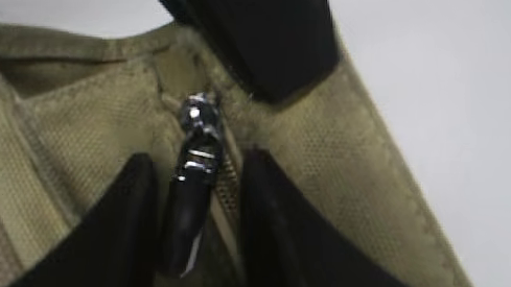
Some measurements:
Query: What forward distance along the approach axis separates the fingertips from the bag at (78, 133)?
Result: roughly 18 mm
Query: Report the distance the zipper at (201, 135) lies ahead of the fingertips along the gripper's heading.
Result: roughly 15 mm
Query: Would the tool's pointing direction hit within 10 mm of the bag at (78, 133)? True or false?
Result: false
